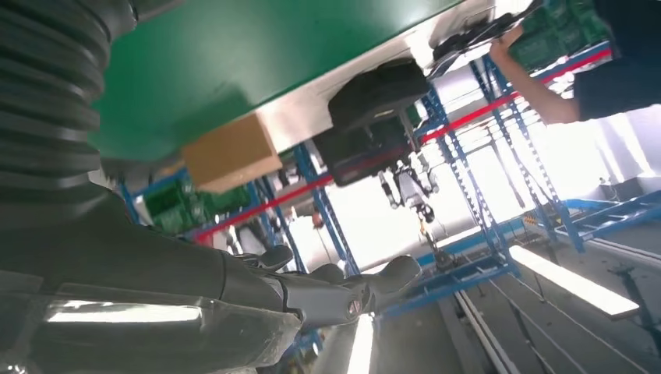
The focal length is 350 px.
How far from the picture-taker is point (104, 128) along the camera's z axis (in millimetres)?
623

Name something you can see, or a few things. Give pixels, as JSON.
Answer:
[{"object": "cardboard box", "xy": [229, 152]}, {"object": "black case", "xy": [375, 118]}]

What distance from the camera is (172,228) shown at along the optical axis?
299.5 centimetres
